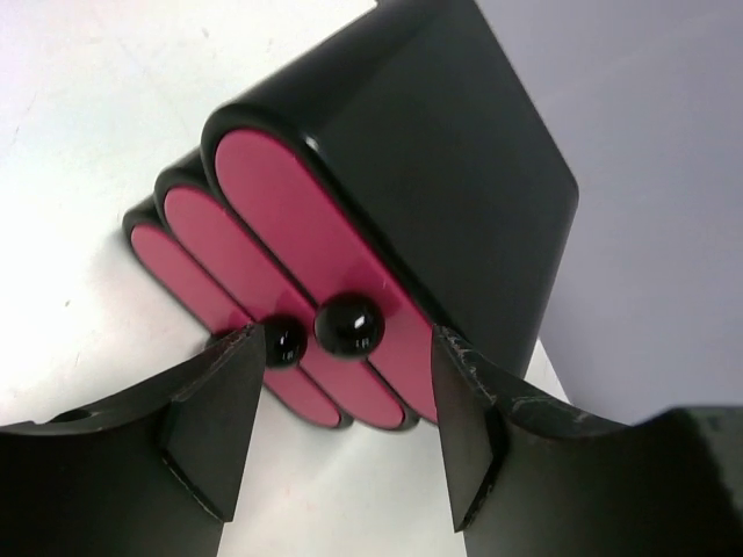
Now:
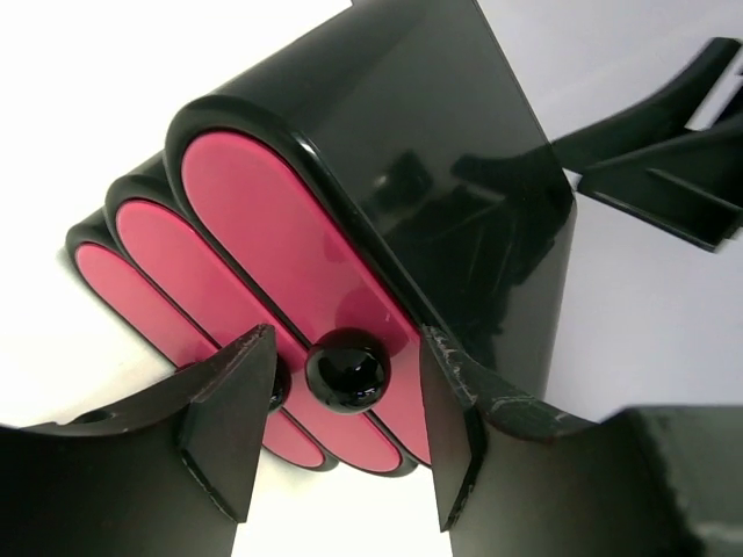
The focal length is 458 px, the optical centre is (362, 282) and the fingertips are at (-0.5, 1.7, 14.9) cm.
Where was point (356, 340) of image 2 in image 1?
[356, 301]
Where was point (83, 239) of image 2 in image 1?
[136, 222]
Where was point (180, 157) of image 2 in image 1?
[213, 151]
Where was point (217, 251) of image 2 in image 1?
[244, 229]
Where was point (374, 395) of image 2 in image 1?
[370, 345]
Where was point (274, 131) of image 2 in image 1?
[285, 131]
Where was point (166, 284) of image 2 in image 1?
[205, 260]
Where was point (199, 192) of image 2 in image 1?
[228, 180]
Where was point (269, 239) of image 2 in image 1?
[285, 219]
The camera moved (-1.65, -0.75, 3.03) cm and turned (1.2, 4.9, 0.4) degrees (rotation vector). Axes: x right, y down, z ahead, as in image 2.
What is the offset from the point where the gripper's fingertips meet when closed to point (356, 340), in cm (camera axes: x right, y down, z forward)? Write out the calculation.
Same point in image 1: (356, 301)
Lens distortion: small
Without the rotation = (356, 301) rotated by (-1.2, -4.9, -0.4) degrees = (317, 311)
Shift in x = 317 - 356 = -39 px
Pixels from centre = 317 - 362 = -45 px
Depth = (focal length * move right - pixels from centre * move ahead) / shift = (458 * (-1.65) - (-45) * 3.03) / (-39) = (-755.7 - (-136.35)) / (-39) = -619.35 / (-39) = 15.9 cm
Right of the camera = (x - centre x) * depth / focal length = (356 - 362) * 15.9 / 458 = -0.2 cm
Down from the camera = (y - centre y) * depth / focal length = (340 - 282) * 15.9 / 458 = 2.0 cm
Offset = (right, down, depth) - fingertips = (-0.2, 2.0, 15.9) - (-0.5, 1.7, 14.9) = (0.3, 0.3, 1.0) cm
Between the fingers? yes
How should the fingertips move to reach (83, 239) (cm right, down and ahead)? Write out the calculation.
Same point in image 1: (136, 222)
Lens distortion: small
Without the rotation = (136, 222) rotated by (-1.2, -4.9, -0.4) degrees = (85, 231)
Shift in y = 231 - 239 = -8 px, too small to triangulate
Depth by eye: about 21.2 cm
Right of the camera: about -13.1 cm
Down from the camera: about -2.0 cm
Offset = (right, down, depth) - fingertips = (-13.1, -2.0, 21.2) - (-0.5, 1.7, 14.9) = (-12.6, -3.7, 6.3) cm
Between the fingers? no
